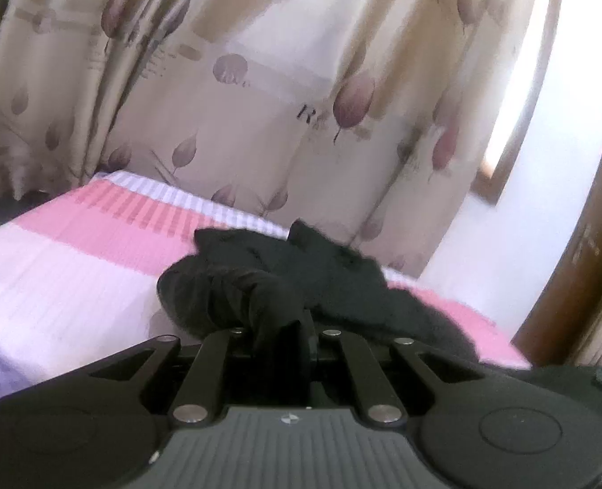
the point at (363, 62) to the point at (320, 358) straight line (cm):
70
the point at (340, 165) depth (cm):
77
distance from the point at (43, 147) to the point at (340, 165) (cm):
80
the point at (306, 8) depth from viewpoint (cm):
64
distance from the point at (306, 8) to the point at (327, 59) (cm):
14
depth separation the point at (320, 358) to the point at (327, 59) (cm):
59
